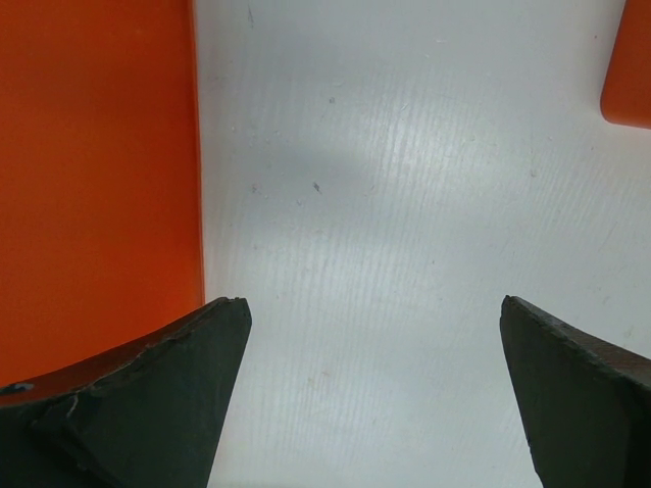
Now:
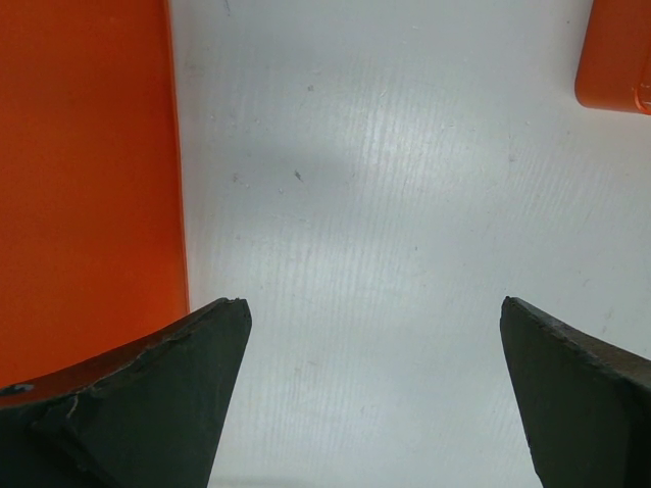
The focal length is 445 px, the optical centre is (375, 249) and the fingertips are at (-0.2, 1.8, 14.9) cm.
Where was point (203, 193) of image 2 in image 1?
[222, 203]
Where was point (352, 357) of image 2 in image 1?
[366, 369]
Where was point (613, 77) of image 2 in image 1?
[641, 94]
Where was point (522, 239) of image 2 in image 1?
[542, 255]
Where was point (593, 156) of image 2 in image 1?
[617, 173]
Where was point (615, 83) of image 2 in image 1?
[643, 100]
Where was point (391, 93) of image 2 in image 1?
[412, 106]
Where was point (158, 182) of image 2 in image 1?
[178, 191]
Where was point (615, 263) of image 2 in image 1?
[637, 281]
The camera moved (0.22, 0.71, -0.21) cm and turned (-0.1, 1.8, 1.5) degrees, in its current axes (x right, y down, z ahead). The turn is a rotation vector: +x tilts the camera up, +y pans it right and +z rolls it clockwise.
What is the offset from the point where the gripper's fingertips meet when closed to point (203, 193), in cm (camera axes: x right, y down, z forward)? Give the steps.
Match in image 1: (222, 203)
Lens distortion: small
With the camera's turn undone = (222, 203) rotated by (0.1, -1.8, -1.5) degrees = (205, 206)
Parallax in y = 206 − 193 = 13 px
Pixels from centre = 206 − 249 = -43 px
Depth = (focal length × move down − pixels from centre × move ahead) ÷ parallax = (445 × 0.71 − (-43) × (-0.21)) ÷ 13 = (315.95 − 9.03) ÷ 13 = 306.92 ÷ 13 = 23.6 cm
Right of the camera = (x − centre x) × depth ÷ focal length = (203 − 375) × 23.6 ÷ 445 = -9.1 cm
Down from the camera = (y − centre y) × depth ÷ focal length = (193 − 249) × 23.6 ÷ 445 = -3.0 cm
Offset = (right, down, depth) − fingertips = (-9.1, -3.0, 23.6) − (-0.2, 1.8, 14.9) = (-8.9, -4.8, 8.7) cm
Is that point where the fingertips would close? no
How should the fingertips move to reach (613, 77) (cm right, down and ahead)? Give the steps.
Match in image 1: (641, 94)
Lens distortion: small
With the camera's turn undone = (641, 94) rotated by (0.1, -1.8, -1.5) degrees = (618, 89)
Parallax in y = 89 − 77 = 12 px
Pixels from centre = 89 − 249 = -160 px
Depth = (focal length × move down − pixels from centre × move ahead) ÷ parallax = (445 × 0.71 − (-160) × (-0.21)) ÷ 12 = (315.95 − 33.6) ÷ 12 = 282.35 ÷ 12 = 23.5 cm
Right of the camera ≈ 12.8 cm
Down from the camera ≈ -9.2 cm
Offset = (right, down, depth) − fingertips = (12.8, -9.2, 23.5) − (-0.2, 1.8, 14.9) = (13.0, -11.0, 8.6) cm
Is that point where the fingertips would close? no
